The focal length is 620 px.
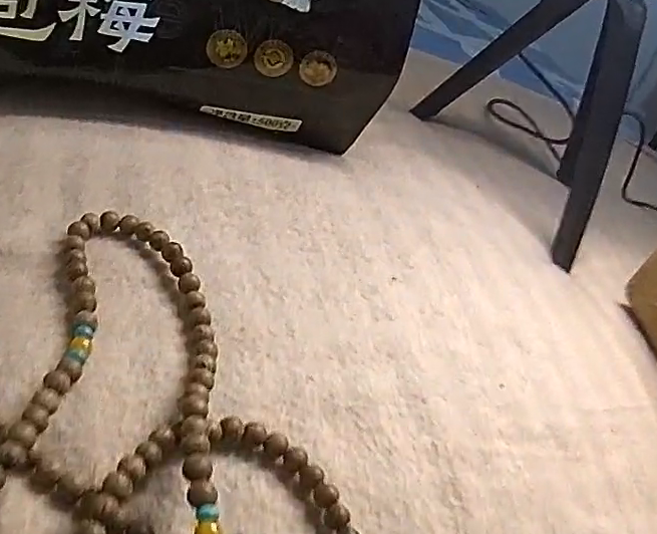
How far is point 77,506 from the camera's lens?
0.122m

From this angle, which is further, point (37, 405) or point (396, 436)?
point (396, 436)

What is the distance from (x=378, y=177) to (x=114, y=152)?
12.3cm

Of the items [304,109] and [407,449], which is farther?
[304,109]

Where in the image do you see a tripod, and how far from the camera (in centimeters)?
[603, 60], 30.1 centimeters

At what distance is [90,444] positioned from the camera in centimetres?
13.5

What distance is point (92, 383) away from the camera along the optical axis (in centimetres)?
14.8

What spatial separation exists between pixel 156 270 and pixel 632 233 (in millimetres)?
361

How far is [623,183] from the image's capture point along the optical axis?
1.615 feet

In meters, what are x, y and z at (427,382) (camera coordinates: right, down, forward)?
(0.033, 0.036, 0.201)

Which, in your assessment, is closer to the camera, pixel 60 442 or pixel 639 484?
pixel 60 442

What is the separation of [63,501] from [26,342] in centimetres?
4.8

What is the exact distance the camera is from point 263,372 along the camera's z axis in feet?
0.573

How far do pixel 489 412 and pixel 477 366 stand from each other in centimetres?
2.0

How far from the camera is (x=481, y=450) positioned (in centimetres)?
18.9

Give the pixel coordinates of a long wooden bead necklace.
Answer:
(121,532)

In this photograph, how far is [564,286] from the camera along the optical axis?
0.299 metres

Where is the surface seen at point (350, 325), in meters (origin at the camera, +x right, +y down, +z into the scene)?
(0.007, 0.019, 0.205)

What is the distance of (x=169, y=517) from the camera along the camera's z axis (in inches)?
5.11
